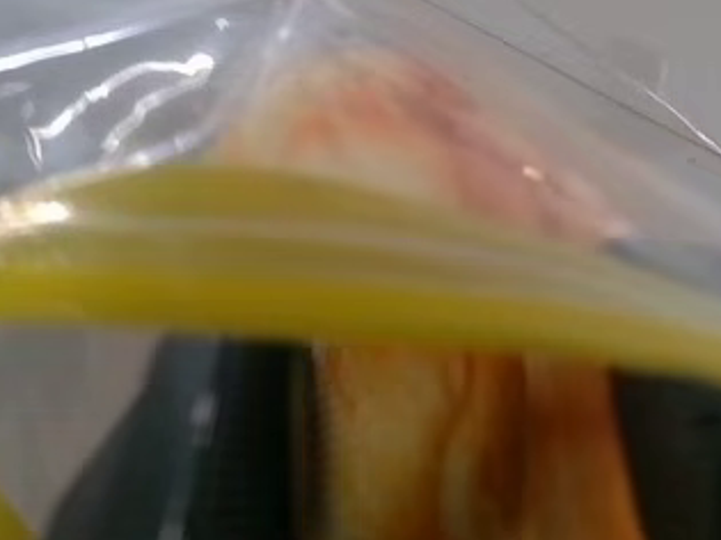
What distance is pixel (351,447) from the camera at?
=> 7.8 cm
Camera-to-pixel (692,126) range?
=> 23.4 cm
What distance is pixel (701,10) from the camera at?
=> 26.9 cm
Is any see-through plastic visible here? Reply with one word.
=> Yes
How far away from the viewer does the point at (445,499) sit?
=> 7.9 cm
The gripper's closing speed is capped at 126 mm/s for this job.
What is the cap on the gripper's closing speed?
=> 126 mm/s
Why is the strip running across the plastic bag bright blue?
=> The strip across the bag is yellow, not blue.
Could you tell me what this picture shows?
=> A blurry close-up shows a clear plastic bag with a yellow strip across it, an orange-brown and pinkish item behind it, and dark gripper parts below.
